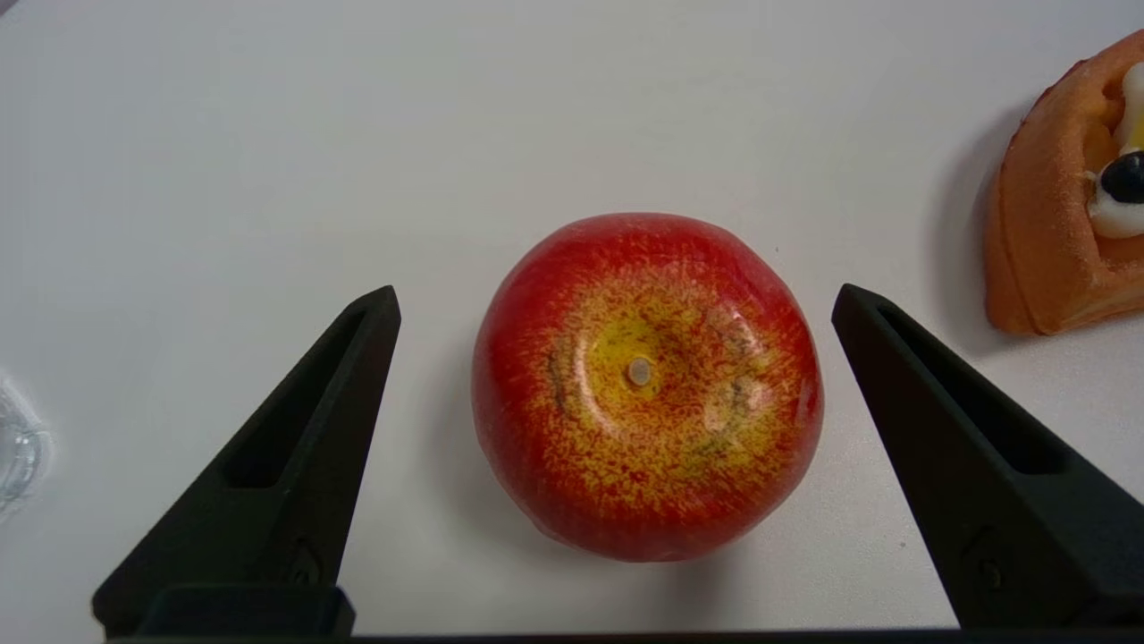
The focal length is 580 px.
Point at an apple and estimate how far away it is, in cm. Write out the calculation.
Location: (649, 381)
Endpoints: (472, 387), (821, 387)
Apparent size = 821 − 472 = 349 px
Real size ≈ 6.5 cm
Depth = focal length × real size ÷ apparent size = 580 × 6.5 ÷ 349 = 10.8 cm
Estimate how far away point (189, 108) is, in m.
0.218
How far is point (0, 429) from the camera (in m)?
0.168
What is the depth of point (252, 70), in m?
0.223
